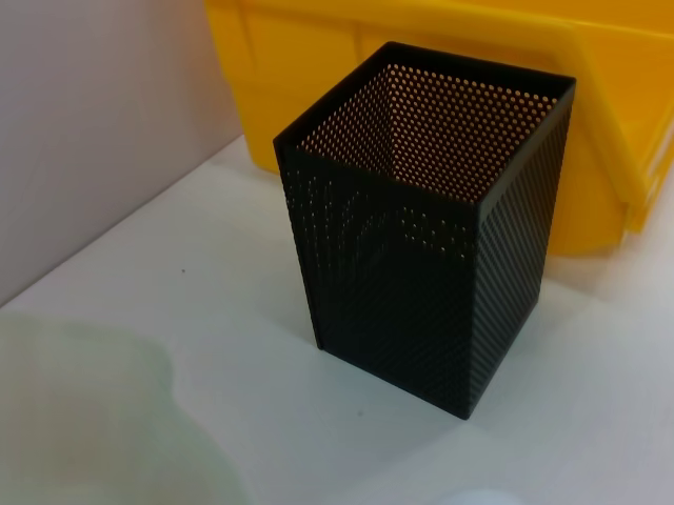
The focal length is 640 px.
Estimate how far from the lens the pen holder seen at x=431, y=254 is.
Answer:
203 mm.
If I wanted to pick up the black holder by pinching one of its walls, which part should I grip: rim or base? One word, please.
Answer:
Rim
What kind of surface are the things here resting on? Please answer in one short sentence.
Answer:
They are resting on a smooth, plain white surface.
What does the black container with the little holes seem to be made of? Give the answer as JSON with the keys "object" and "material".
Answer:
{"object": "black container", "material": "perforated metal"}
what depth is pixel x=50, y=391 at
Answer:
287 mm.
